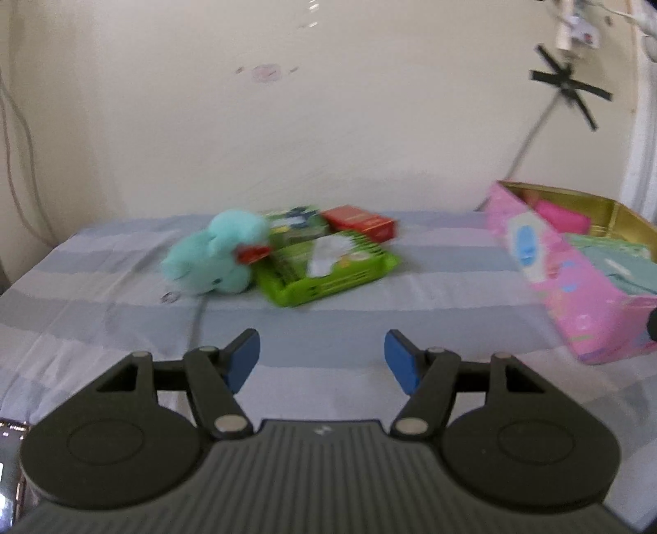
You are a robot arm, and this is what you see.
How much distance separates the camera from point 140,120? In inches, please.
14.5in
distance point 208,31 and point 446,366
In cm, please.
45.7cm
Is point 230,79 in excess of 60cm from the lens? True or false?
False
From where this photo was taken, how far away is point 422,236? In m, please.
0.372m
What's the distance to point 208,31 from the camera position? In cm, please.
30.3cm
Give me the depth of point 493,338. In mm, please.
216mm
